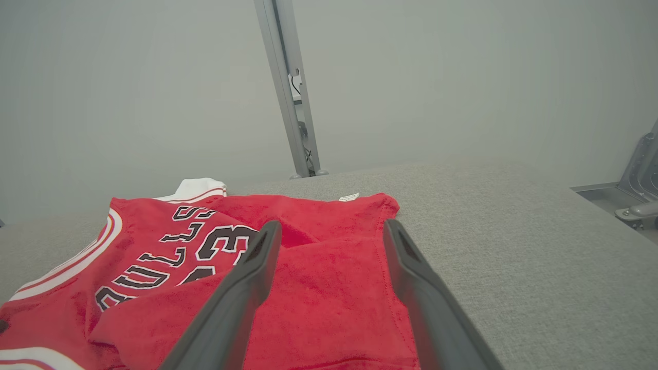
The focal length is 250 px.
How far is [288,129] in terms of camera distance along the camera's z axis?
0.645 metres

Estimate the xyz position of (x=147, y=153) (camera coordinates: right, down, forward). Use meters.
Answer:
(-0.472, -0.082, 0.653)

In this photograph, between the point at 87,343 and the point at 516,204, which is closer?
the point at 87,343

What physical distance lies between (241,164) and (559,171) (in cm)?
87.2

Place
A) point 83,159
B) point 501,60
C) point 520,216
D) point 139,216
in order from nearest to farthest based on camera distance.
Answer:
point 520,216 < point 139,216 < point 501,60 < point 83,159

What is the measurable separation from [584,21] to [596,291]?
0.649m

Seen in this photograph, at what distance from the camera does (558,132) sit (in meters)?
0.624

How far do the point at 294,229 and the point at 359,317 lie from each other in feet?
0.334

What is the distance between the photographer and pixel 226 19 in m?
0.521

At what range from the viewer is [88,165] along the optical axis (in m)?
0.656

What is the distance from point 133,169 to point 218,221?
58.2 centimetres

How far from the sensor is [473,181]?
33.1 centimetres

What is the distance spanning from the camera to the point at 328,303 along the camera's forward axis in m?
0.163

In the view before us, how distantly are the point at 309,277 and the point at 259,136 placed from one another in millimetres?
530

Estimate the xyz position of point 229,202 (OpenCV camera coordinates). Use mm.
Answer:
(-120, 21, 309)

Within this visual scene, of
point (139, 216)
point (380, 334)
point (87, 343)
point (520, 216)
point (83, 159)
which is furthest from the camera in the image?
point (83, 159)

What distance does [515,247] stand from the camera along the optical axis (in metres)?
0.216

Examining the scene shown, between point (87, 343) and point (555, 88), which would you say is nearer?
point (87, 343)

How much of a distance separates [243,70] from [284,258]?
52.0 centimetres

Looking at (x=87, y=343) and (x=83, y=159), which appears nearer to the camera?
(x=87, y=343)

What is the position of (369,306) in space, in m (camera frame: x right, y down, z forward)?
(0.027, 0.076, 0.158)

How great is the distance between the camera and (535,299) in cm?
17.1

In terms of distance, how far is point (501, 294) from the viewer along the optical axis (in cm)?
17.9
